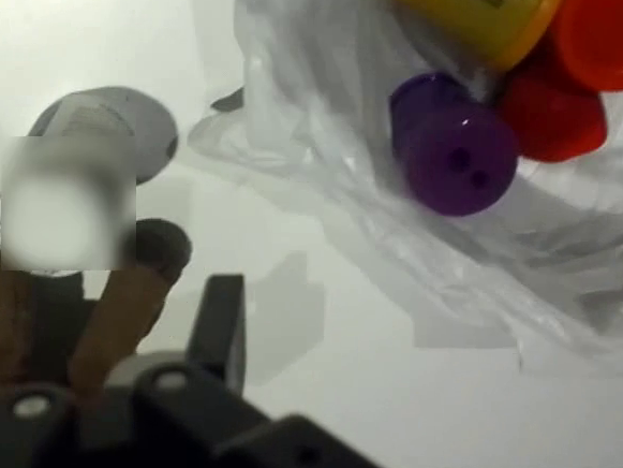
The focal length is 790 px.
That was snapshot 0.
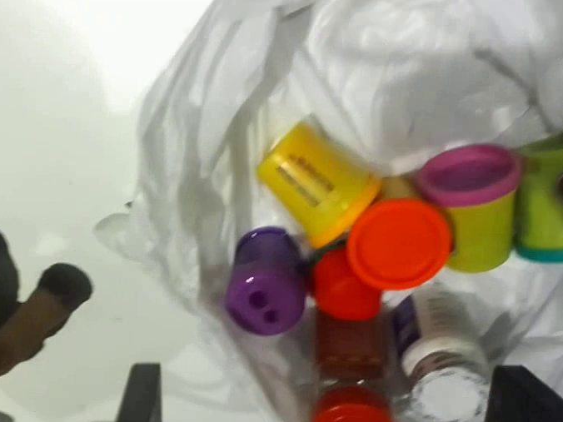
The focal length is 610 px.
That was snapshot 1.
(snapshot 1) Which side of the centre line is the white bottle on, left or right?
right
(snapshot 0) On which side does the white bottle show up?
left
